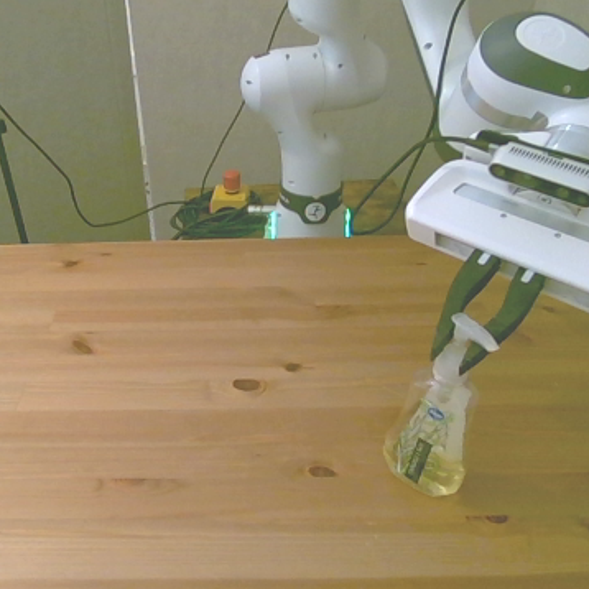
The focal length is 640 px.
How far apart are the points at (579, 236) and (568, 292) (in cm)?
4.5
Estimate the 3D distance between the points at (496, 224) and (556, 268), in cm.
6.1
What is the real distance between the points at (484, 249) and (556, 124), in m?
0.128
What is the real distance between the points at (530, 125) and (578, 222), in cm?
11.2
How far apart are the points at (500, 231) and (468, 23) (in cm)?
29.8
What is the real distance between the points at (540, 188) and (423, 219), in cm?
9.4
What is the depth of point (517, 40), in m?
0.547
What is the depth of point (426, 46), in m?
0.703
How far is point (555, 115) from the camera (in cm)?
55.0
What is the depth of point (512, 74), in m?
0.547
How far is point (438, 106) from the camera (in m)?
0.694
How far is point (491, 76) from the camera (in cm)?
55.9
